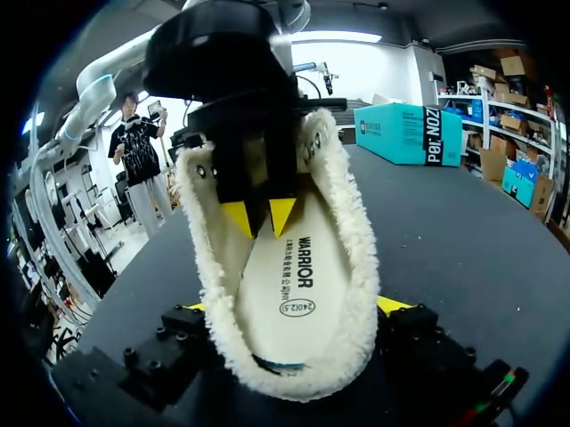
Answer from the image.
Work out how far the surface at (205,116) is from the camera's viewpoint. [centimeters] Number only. 10.1
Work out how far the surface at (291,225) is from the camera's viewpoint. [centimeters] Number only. 14.2
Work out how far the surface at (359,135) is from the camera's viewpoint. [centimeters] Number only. 58.7
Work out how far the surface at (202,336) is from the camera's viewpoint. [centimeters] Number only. 6.1
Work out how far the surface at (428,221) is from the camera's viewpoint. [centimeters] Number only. 17.0
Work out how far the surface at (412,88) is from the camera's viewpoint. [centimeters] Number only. 228.0
